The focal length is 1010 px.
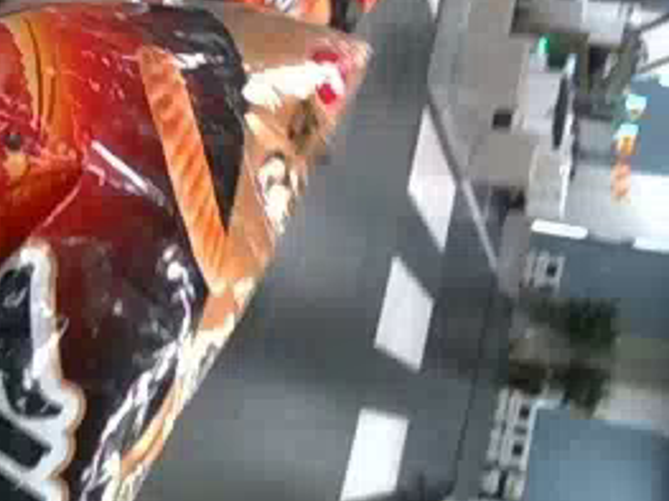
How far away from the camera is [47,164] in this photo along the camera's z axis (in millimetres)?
166

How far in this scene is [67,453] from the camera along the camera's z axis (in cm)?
16.9

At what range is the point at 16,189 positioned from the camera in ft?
0.536

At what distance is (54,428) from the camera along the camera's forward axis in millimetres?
167

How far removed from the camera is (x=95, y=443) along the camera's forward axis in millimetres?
171

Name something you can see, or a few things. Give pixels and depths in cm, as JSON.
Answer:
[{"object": "bag", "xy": [26, 331], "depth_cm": 16.2}]
